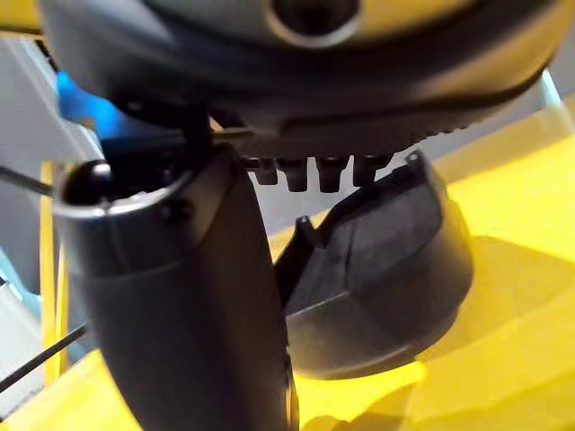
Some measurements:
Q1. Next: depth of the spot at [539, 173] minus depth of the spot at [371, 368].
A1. 9.7cm.

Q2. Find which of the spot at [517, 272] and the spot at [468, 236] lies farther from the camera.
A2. The spot at [468, 236].

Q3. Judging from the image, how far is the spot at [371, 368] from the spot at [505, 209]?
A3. 16.2cm.

